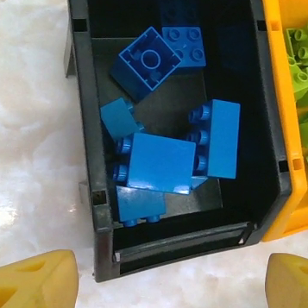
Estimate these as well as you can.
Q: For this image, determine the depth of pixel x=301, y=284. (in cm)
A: 7.1 cm.
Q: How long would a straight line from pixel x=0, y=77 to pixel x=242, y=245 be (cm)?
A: 20.7 cm.
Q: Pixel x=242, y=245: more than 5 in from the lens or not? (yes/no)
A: Yes.
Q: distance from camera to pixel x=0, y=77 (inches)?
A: 9.4 in.
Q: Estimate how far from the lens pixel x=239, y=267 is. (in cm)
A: 27.7 cm.
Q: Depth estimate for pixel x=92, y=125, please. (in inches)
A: 6.9 in.
